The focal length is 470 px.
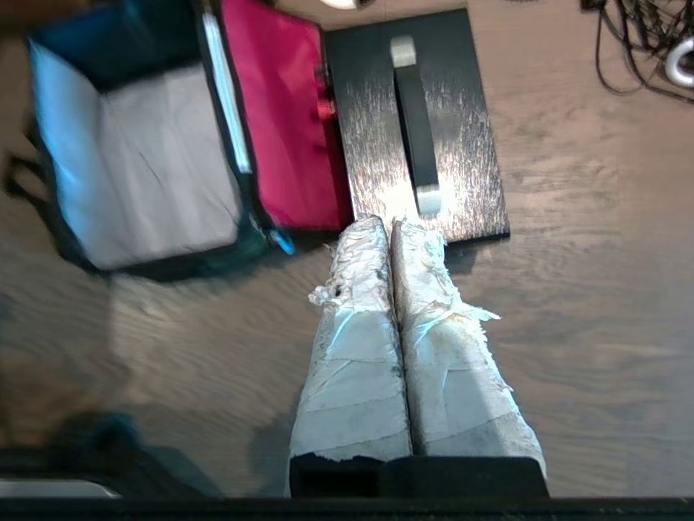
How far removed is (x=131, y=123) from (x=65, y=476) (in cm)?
44.6

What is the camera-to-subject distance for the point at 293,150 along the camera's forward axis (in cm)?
54.5

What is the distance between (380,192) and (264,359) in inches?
10.67

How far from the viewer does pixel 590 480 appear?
22.76 inches

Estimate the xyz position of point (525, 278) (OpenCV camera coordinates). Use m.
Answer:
(0.228, 0.024, 0.598)

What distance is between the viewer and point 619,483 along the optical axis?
0.577 m

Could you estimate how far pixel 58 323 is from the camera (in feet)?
2.016

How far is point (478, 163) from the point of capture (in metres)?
0.478

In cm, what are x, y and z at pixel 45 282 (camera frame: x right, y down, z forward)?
(-40.4, 3.0, 62.0)

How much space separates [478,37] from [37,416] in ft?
2.528

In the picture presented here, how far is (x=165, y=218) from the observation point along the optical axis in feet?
2.019

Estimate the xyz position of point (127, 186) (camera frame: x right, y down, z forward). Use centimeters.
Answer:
(-29.0, -9.8, 61.4)

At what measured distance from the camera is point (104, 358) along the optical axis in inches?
23.97

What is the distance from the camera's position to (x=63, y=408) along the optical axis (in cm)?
60.6

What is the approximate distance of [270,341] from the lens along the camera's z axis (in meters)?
0.604

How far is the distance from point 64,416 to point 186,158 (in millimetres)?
374

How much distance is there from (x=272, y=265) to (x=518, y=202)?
0.332 metres

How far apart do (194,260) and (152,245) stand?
17.1 centimetres
